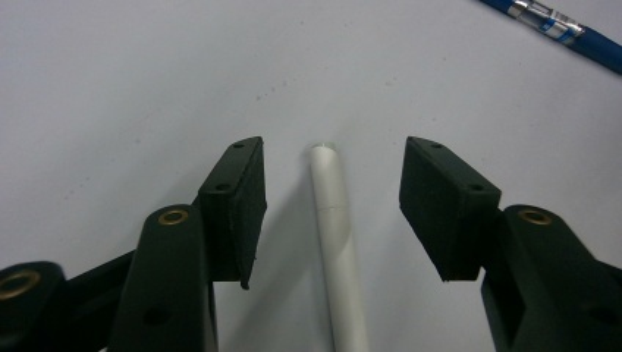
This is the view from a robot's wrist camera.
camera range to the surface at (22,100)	0.13 m
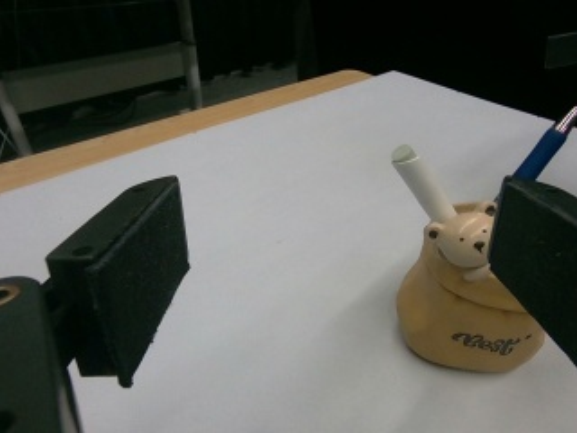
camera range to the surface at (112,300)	0.07 m
